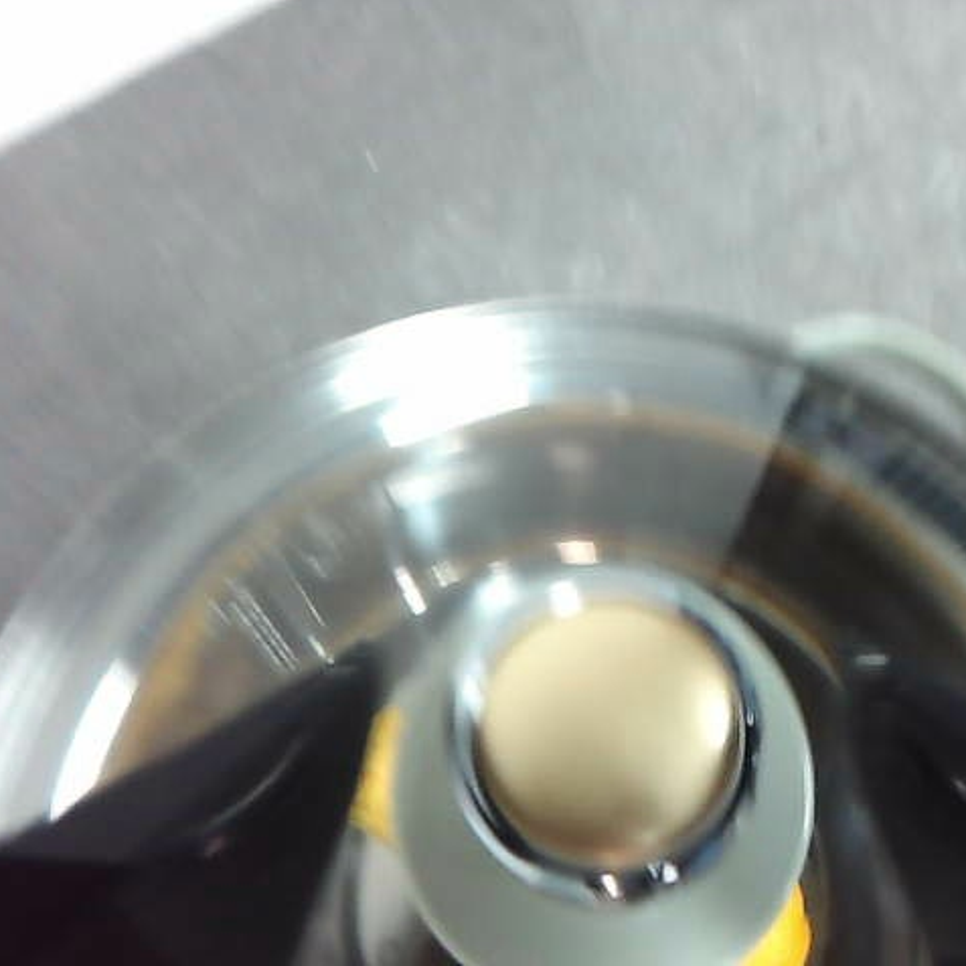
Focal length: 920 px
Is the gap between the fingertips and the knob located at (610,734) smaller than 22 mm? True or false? true
